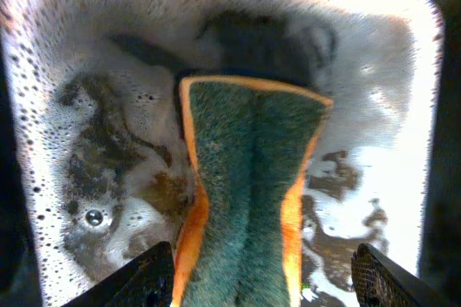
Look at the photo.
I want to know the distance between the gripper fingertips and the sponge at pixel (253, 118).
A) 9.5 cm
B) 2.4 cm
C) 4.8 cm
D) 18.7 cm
C)
